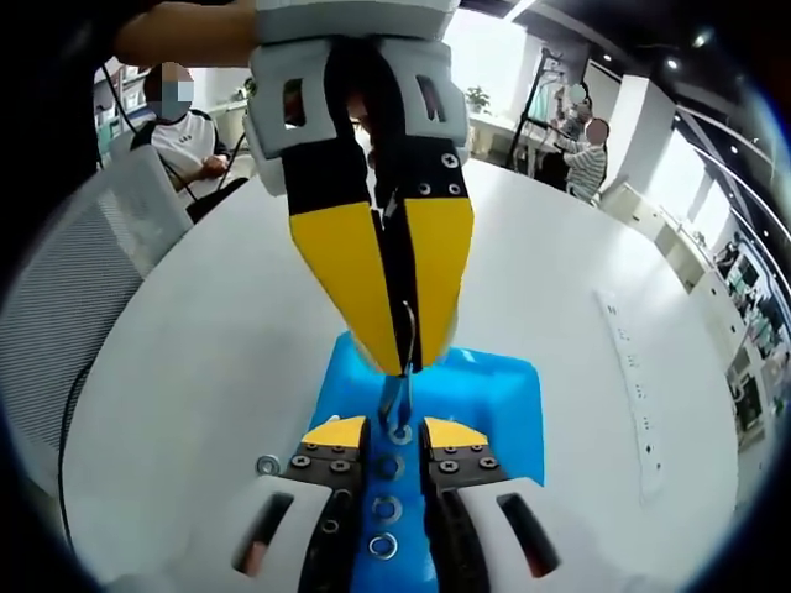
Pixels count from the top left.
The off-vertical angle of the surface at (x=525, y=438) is 9°.
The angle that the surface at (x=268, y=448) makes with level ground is 0°.
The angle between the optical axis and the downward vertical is 43°.
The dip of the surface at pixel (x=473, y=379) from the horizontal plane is 82°.
